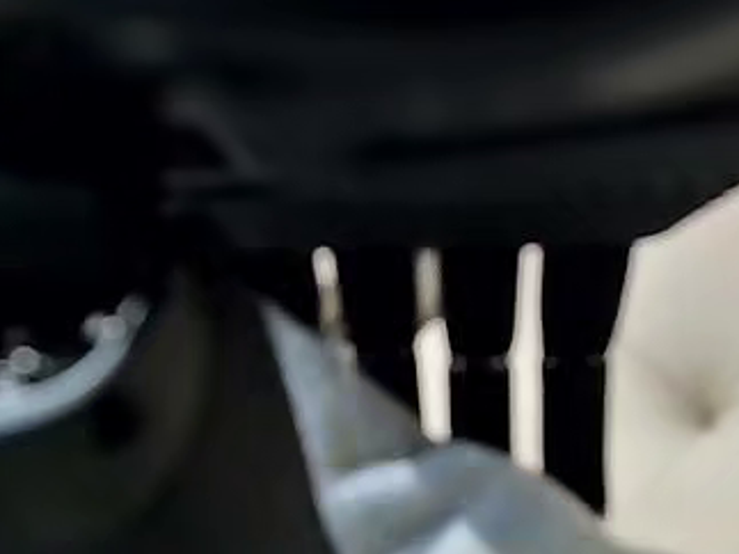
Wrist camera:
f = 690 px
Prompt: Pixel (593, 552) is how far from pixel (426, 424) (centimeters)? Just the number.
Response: 4.0

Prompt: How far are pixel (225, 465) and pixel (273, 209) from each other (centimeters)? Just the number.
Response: 2.3

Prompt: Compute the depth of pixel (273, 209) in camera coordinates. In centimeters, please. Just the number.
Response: 6.4

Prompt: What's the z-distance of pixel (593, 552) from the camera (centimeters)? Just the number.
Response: 9.7

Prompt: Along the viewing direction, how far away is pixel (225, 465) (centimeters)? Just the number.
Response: 6.0

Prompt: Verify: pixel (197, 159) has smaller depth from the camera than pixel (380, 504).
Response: Yes

